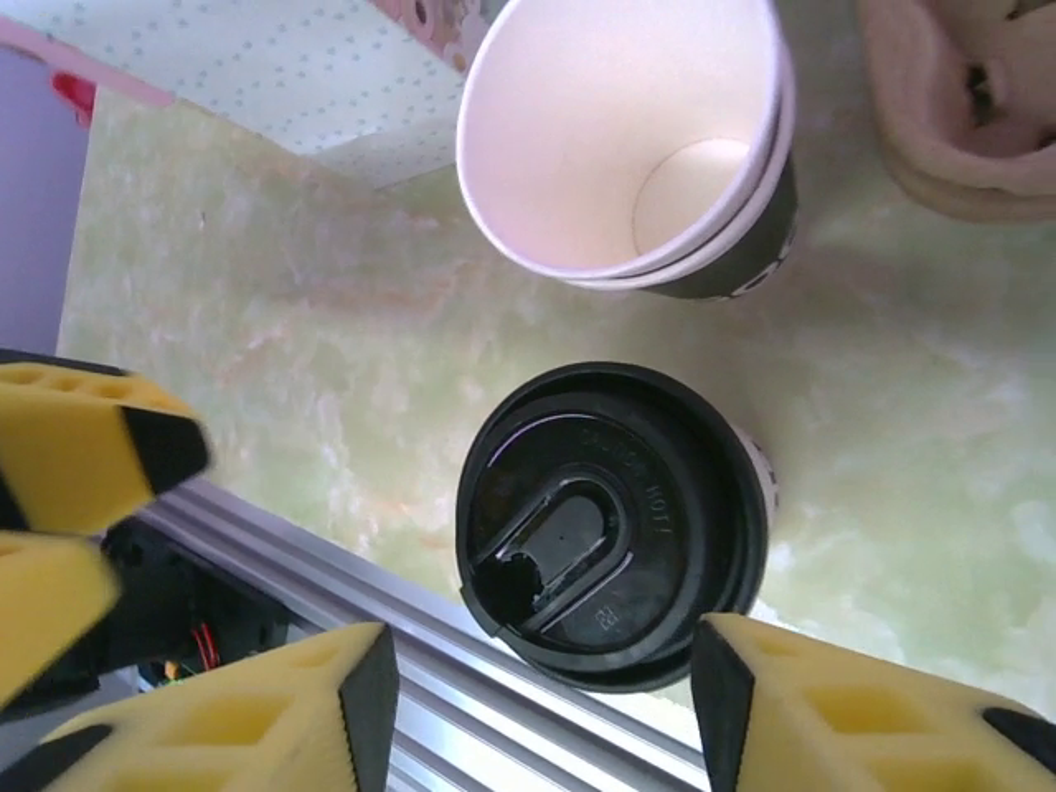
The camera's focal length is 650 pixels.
The width across the black lid works out to 80 mm.
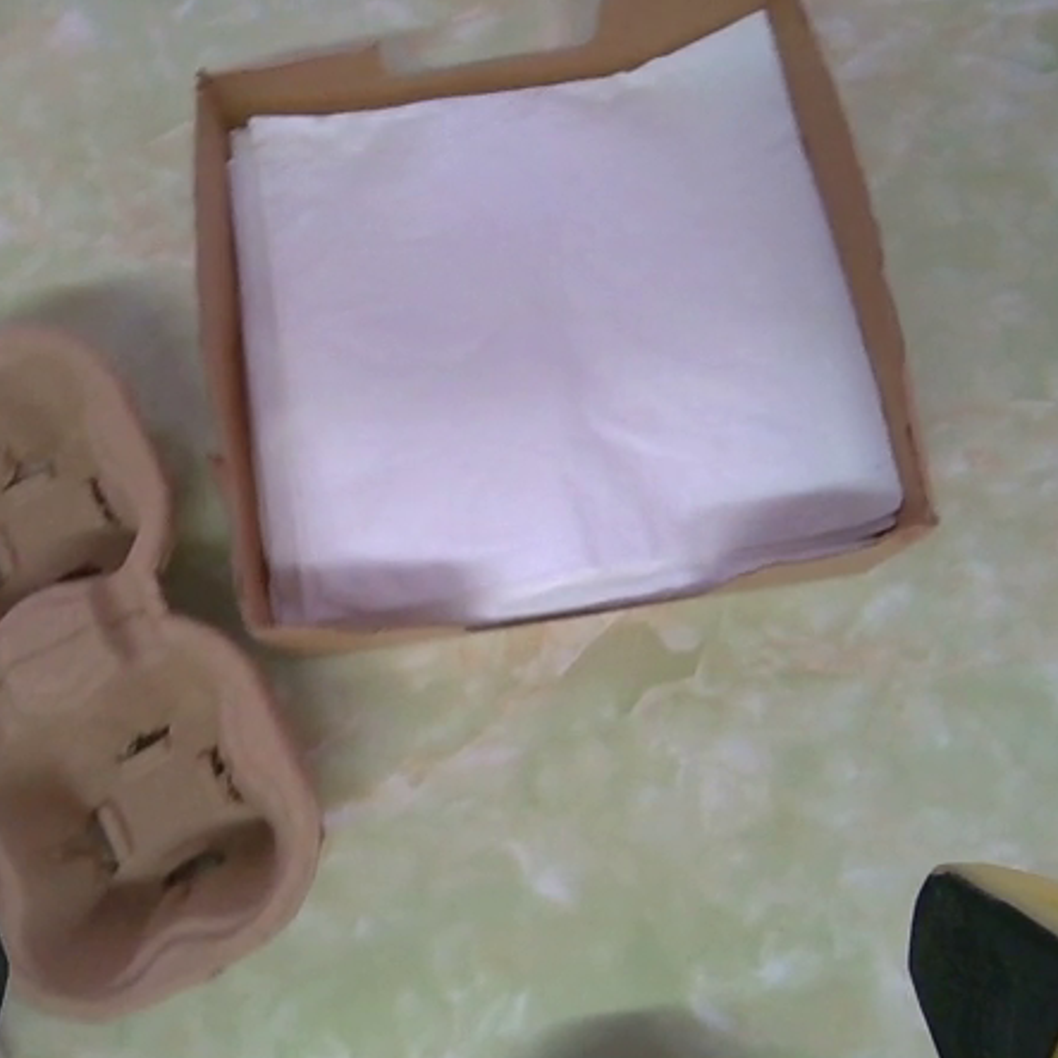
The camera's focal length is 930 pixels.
The width across the white napkin works out to 208 mm.
